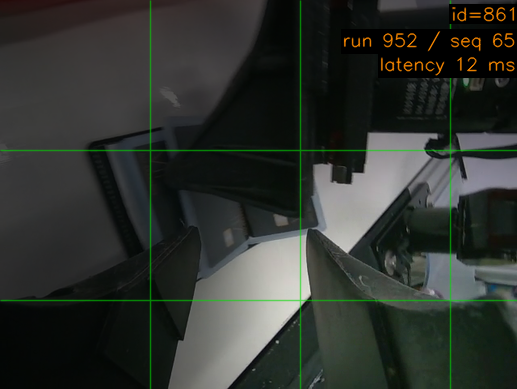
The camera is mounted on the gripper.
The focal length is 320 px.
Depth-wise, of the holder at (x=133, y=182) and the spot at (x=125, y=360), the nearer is the spot at (x=125, y=360).
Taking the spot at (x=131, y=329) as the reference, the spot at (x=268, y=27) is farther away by 4 centimeters.
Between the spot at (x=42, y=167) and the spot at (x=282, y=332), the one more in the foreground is the spot at (x=42, y=167).
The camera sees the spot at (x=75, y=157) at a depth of 17 centimeters.
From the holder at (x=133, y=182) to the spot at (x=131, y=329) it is 12 centimeters.
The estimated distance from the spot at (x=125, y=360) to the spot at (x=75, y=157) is 13 centimeters.
